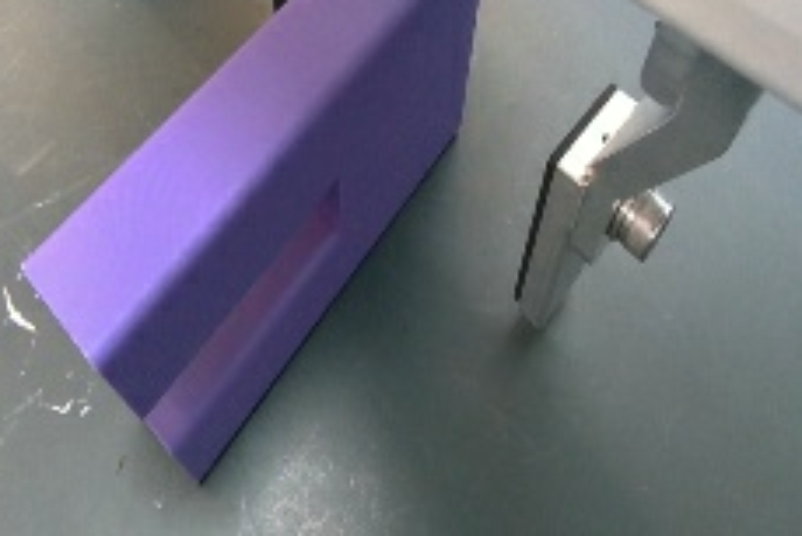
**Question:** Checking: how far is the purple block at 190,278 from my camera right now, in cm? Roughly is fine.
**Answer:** ~9 cm.

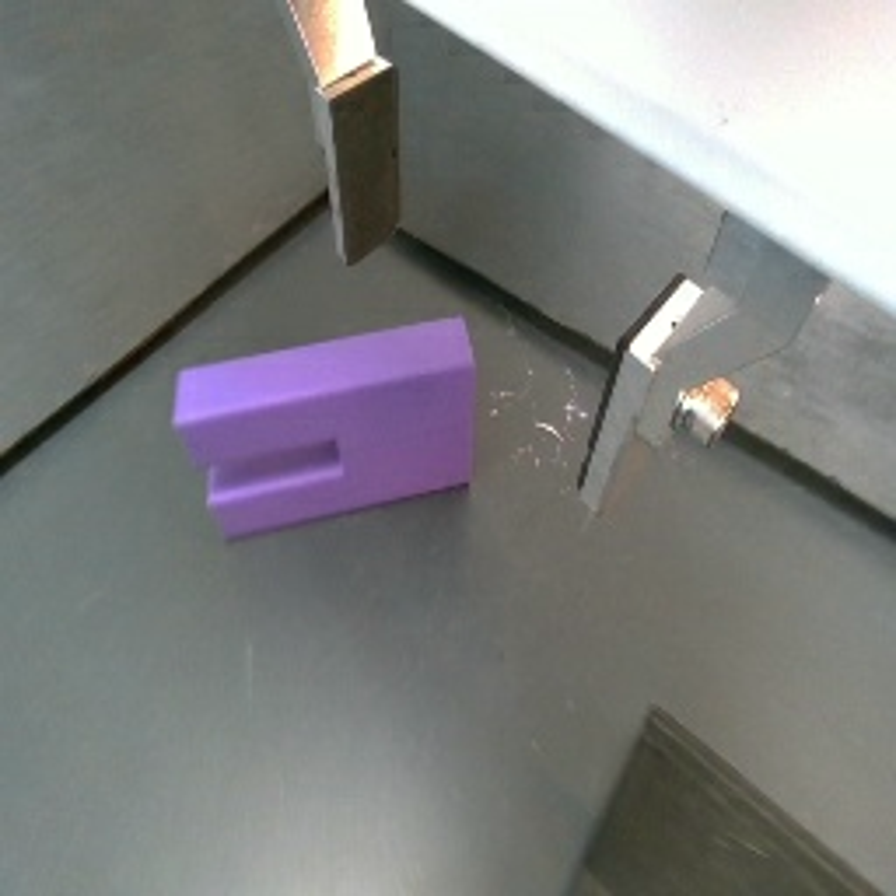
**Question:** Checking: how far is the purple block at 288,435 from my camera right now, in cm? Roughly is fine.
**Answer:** ~19 cm.

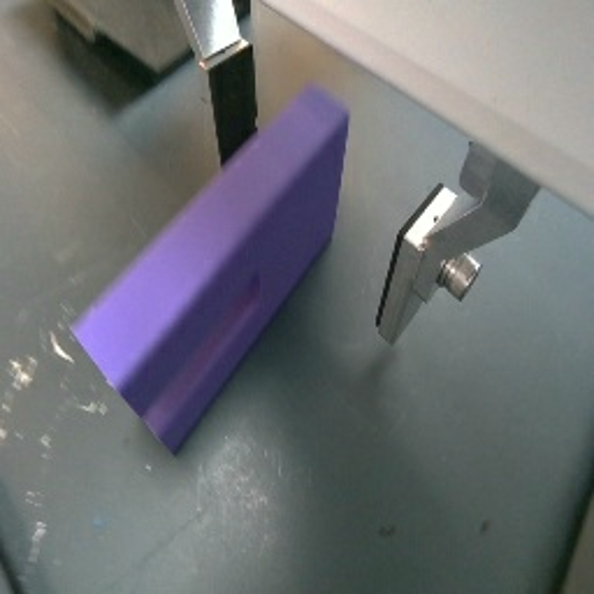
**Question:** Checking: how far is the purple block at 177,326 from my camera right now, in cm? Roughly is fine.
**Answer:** ~10 cm.

